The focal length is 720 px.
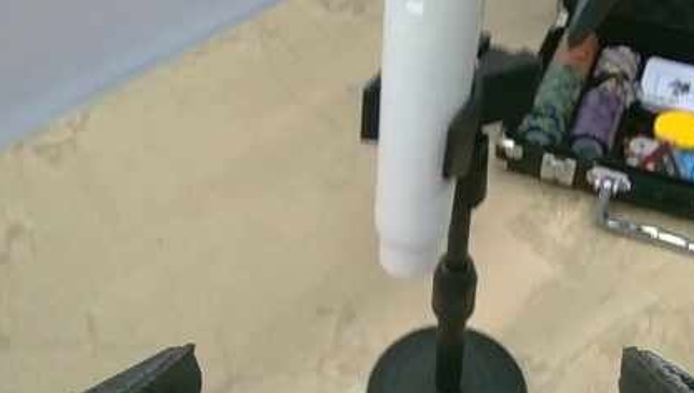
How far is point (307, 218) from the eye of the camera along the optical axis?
0.613m

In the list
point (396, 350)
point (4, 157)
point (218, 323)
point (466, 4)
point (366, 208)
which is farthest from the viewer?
point (4, 157)

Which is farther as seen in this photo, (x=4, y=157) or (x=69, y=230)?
(x=4, y=157)

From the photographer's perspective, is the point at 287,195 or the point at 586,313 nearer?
the point at 586,313

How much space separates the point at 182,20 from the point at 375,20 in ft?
0.684

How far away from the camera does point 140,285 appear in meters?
0.577

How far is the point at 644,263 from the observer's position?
55.0cm

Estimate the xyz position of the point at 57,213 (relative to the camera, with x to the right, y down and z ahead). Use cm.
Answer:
(-24.0, 1.6, 63.9)

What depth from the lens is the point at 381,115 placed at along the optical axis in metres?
0.265

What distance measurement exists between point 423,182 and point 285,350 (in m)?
0.287

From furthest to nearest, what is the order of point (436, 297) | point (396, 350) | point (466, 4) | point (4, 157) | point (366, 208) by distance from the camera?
point (4, 157)
point (366, 208)
point (396, 350)
point (436, 297)
point (466, 4)

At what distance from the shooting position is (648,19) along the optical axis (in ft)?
2.324

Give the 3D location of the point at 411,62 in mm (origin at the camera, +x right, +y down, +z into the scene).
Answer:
(22, -44, 241)

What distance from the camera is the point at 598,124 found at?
1.996ft

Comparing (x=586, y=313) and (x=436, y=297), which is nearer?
(x=436, y=297)

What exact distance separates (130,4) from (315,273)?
1.223 feet

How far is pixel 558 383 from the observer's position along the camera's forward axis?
1.583 ft

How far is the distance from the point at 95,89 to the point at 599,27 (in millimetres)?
516

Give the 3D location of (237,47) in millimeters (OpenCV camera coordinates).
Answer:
(-114, -158, 801)

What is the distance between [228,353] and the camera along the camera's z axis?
1.721 feet

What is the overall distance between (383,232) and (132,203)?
0.400 meters

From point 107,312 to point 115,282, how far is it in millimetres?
29

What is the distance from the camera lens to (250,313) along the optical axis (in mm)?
549
